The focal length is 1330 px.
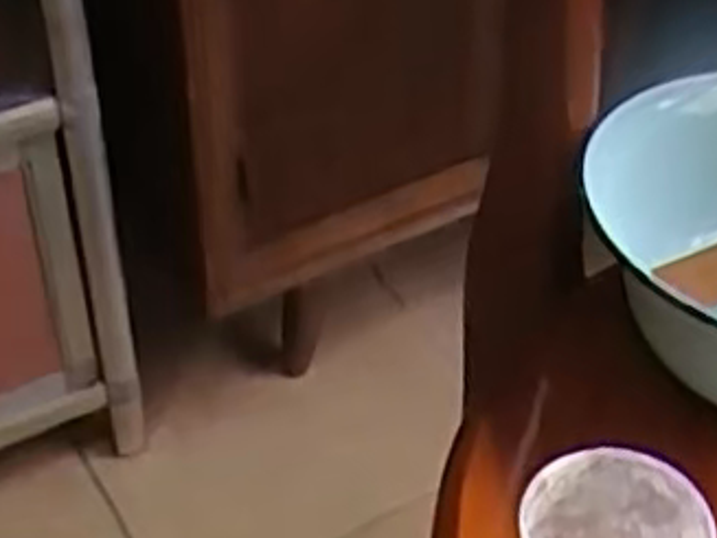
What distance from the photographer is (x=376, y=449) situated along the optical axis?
1031 mm

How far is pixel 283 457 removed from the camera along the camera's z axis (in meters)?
1.048

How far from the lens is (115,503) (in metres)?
1.007

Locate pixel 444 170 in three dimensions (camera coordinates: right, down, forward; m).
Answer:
(0.065, -0.075, 1.015)

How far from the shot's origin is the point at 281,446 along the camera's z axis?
106.0cm

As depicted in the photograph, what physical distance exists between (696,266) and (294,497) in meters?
0.517

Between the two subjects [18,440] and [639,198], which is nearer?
[639,198]

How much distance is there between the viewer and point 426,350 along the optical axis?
110.0cm

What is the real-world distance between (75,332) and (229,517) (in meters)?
0.178

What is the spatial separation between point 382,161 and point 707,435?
490 mm

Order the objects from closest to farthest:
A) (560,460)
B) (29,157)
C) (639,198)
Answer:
1. (560,460)
2. (639,198)
3. (29,157)

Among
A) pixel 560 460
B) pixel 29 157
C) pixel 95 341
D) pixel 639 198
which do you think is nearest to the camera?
pixel 560 460

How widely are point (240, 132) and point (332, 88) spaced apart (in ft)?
0.305

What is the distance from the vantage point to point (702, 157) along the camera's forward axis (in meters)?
0.604

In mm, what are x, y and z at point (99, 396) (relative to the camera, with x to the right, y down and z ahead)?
(-190, 94, 1004)

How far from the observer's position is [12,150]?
2.732 ft

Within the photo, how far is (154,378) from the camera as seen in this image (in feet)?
3.645

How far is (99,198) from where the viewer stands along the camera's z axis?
2.954 ft

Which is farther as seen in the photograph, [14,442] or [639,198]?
[14,442]

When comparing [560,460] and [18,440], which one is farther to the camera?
[18,440]

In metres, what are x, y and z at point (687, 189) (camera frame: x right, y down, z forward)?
(0.151, -0.036, 0.602)

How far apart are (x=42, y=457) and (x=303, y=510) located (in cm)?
20.3

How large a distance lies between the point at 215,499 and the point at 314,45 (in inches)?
13.94
